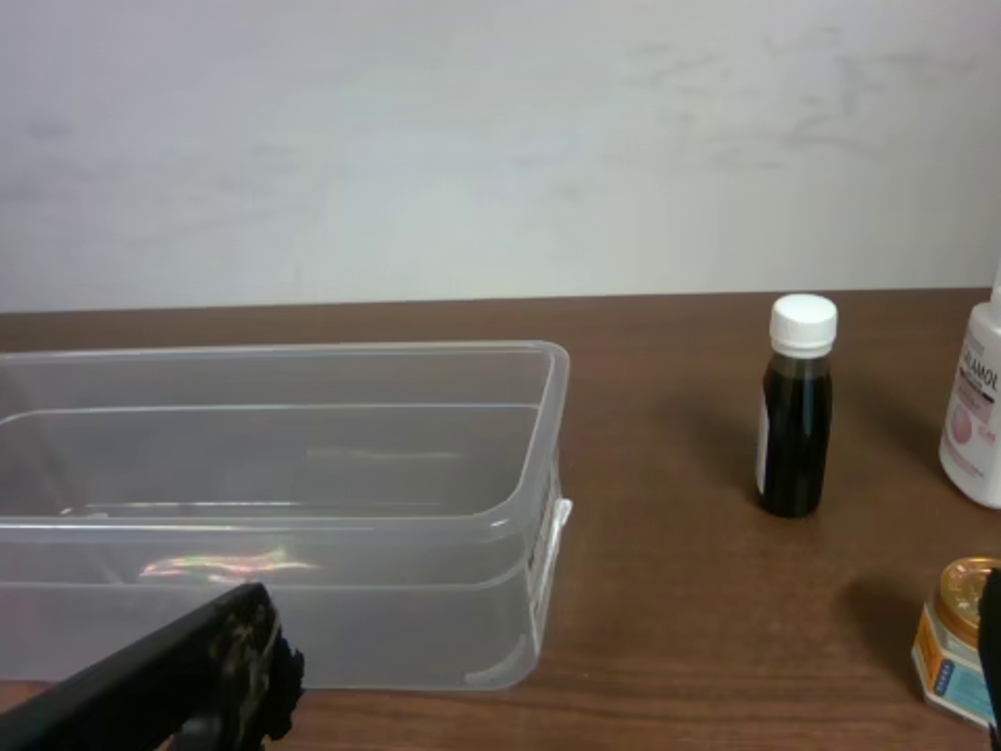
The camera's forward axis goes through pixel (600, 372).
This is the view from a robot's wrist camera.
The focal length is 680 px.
**What would the coordinates of the dark bottle be in the camera's reference frame (x right, y down, z forward), in cm?**
(9.2, -2.1, 30.8)

